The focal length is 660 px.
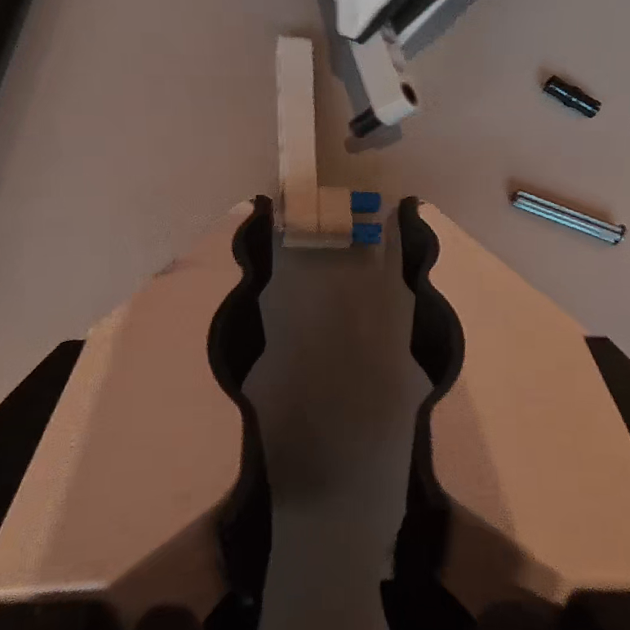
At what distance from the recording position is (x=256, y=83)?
16.4 cm

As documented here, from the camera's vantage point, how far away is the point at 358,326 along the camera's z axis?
6.16 inches

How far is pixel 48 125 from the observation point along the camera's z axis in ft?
0.500

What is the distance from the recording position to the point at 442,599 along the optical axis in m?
0.147

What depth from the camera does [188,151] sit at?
157 mm

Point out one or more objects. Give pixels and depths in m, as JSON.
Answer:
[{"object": "blue pins", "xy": [365, 215], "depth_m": 0.157}, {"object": "grey beam", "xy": [374, 85], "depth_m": 0.139}, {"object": "short black pin", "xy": [571, 95], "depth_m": 0.174}, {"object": "dark axle", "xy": [567, 218], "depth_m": 0.167}]

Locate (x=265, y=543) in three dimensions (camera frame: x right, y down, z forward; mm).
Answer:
(-9, 46, 140)

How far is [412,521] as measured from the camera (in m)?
0.147

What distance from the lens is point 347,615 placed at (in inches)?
5.67

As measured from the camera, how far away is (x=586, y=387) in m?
0.085
